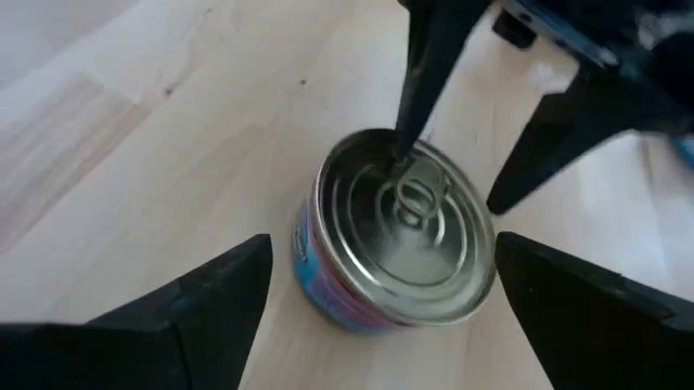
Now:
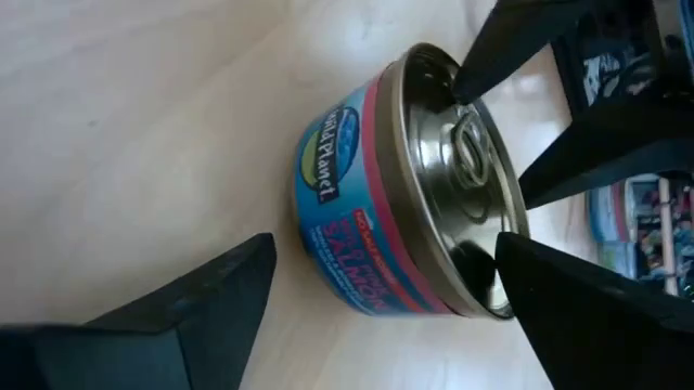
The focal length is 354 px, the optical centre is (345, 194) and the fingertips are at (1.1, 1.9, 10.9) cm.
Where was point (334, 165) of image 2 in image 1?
[302, 241]
